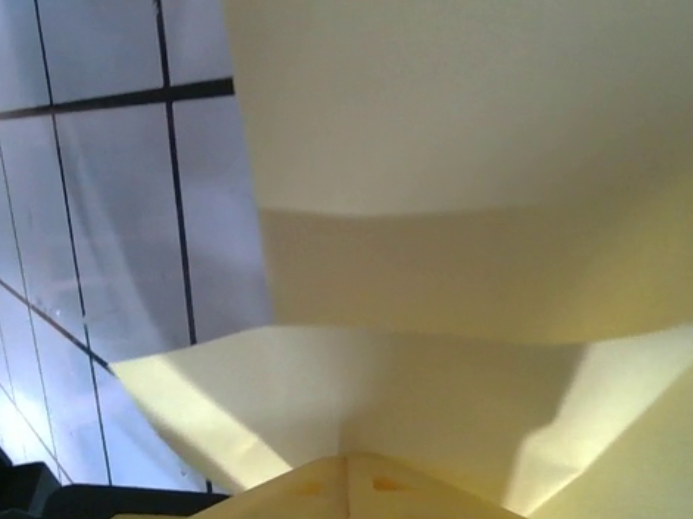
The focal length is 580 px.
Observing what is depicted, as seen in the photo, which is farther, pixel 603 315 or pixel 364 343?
pixel 364 343

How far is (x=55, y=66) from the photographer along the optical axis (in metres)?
0.209

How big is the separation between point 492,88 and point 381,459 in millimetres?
56

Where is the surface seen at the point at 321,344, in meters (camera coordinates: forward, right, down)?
(0.109, -0.005, 0.016)

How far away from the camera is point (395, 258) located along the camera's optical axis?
0.322 ft

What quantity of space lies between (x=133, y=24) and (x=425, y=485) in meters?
0.139

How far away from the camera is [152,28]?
0.147 metres

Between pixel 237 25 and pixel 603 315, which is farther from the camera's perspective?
pixel 237 25

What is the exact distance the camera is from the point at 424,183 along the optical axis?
0.090 meters

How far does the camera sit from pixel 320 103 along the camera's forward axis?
10.5 cm

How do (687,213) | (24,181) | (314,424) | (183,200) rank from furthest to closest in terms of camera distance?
(24,181), (183,200), (314,424), (687,213)

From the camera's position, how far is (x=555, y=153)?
0.074 meters

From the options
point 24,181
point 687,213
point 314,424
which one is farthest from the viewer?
point 24,181

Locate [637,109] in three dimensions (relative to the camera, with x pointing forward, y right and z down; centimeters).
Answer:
(6.6, 3.2, -1.7)

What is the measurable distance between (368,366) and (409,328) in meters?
0.011

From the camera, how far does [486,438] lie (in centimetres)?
8.9

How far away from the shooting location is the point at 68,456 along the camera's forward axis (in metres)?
0.315

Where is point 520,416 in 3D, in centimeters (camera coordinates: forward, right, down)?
(8.4, 2.5, 2.3)

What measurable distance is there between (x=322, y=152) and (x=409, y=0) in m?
0.031

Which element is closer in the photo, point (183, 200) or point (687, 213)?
point (687, 213)

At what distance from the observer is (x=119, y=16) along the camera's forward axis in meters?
0.160

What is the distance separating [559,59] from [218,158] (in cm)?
8.4

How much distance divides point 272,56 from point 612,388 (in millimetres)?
83
